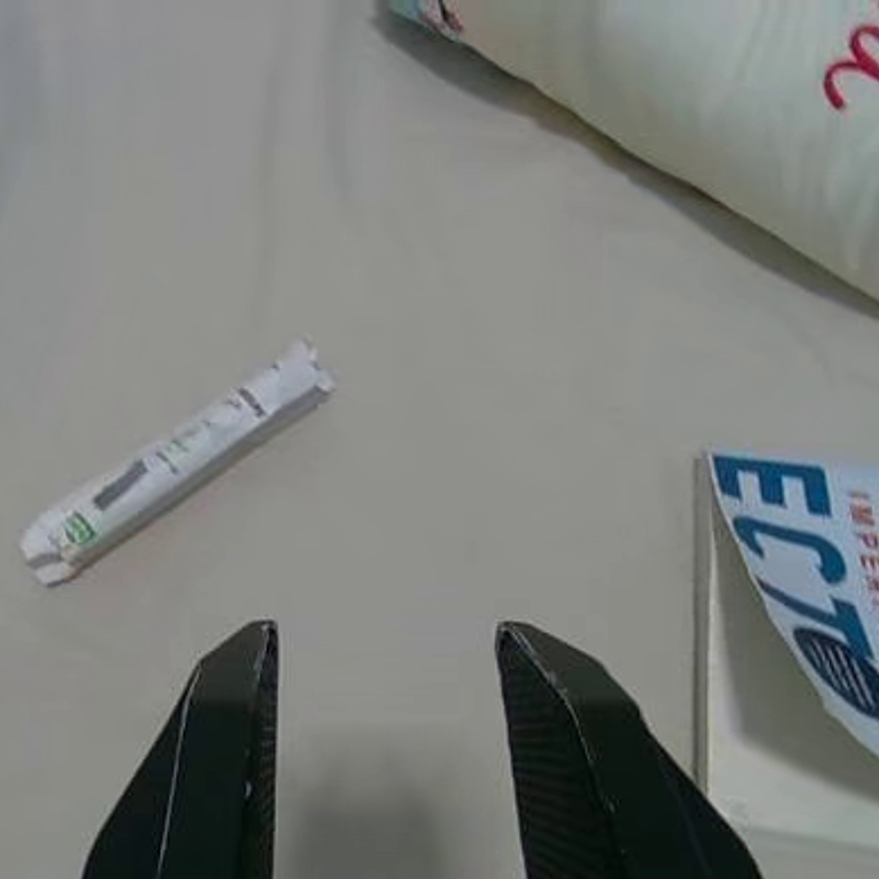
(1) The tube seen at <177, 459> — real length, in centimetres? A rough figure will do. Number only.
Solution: 15
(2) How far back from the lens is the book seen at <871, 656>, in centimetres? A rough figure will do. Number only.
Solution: 29
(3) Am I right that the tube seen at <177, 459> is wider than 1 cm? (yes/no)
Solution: Yes
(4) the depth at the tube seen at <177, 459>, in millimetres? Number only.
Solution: 370
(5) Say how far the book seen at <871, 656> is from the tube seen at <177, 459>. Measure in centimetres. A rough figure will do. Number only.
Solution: 26
